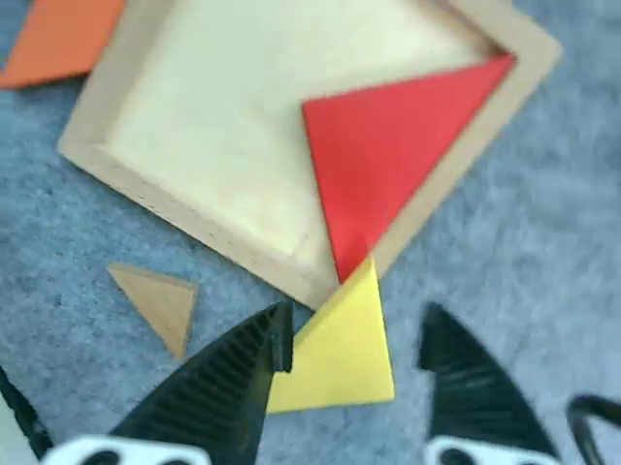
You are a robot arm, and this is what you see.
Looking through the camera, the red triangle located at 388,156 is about 14 centimeters away.
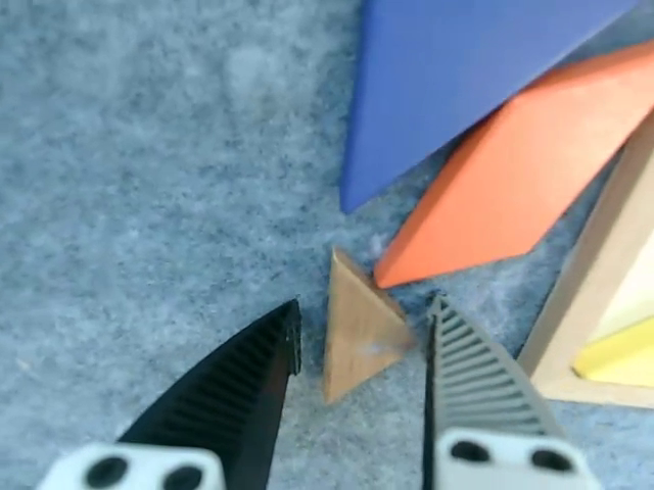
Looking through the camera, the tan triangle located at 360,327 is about 11 centimeters away.
